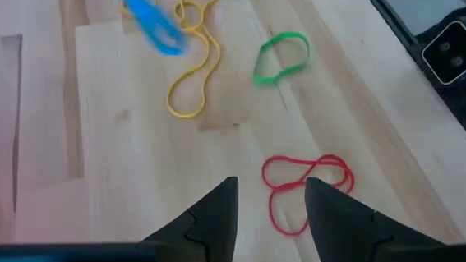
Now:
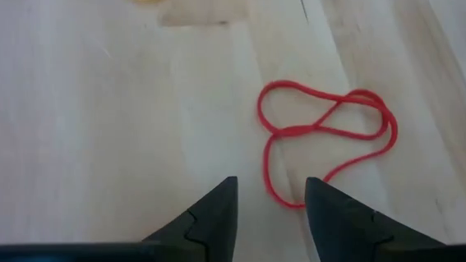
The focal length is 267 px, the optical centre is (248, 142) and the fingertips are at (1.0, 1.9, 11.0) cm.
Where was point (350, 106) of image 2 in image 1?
[321, 167]
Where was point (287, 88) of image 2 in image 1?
[279, 160]
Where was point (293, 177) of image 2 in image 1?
[289, 217]
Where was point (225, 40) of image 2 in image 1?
[238, 135]
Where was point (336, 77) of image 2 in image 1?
[311, 149]
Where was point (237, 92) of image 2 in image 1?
[248, 166]
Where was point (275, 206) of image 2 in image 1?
[277, 235]
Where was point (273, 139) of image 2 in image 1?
[273, 193]
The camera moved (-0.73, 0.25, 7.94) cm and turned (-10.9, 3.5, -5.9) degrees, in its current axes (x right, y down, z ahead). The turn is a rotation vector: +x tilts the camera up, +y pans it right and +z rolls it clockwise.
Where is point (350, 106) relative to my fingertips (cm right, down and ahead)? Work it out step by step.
In image 1: (321, 167)
Lens distortion: small
Corrected for the turn = (321, 167) rotated by (10.9, -3.5, 5.9) degrees = (303, 123)
Shift in x = 303 − 350 = -47 px
Pixels from centre = 303 − 248 = 55 px
Depth = (focal length × move right − pixels from centre × move ahead) ÷ shift = (267 × (-0.73) − 55 × 7.94) ÷ (-47) = (-194.91 − 436.7) ÷ (-47) = -631.61 ÷ (-47) = 13.4 cm
Right of the camera = (x − centre x) × depth ÷ focal length = (350 − 248) × 13.4 ÷ 267 = 5.1 cm
Down from the camera = (y − centre y) × depth ÷ focal length = (106 − 142) × 13.4 ÷ 267 = -1.8 cm
From the fingertips = (right, down, depth) − fingertips = (5.1, -1.8, 13.4) − (1.0, 1.9, 11.0) = (4.1, -3.7, 2.4) cm
Between the fingers? no
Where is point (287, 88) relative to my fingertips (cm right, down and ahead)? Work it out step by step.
In image 1: (279, 160)
Lens distortion: small
Corrected for the turn = (279, 160) rotated by (10.9, -3.5, 5.9) degrees = (263, 111)
Shift in x = 263 − 287 = -24 px
Pixels from centre = 263 − 248 = 15 px
Depth = (focal length × move right − pixels from centre × move ahead) ÷ shift = (267 × (-0.73) − 15 × 7.94) ÷ (-24) = (-194.91 − 119.1) ÷ (-24) = -314.01 ÷ (-24) = 13.1 cm
Right of the camera = (x − centre x) × depth ÷ focal length = (287 − 248) × 13.1 ÷ 267 = 1.9 cm
Down from the camera = (y − centre y) × depth ÷ focal length = (88 − 142) × 13.1 ÷ 267 = -2.6 cm
From the fingertips = (right, down, depth) − fingertips = (1.9, -2.6, 13.1) − (1.0, 1.9, 11.0) = (0.9, -4.5, 2.1) cm
Between the fingers? no
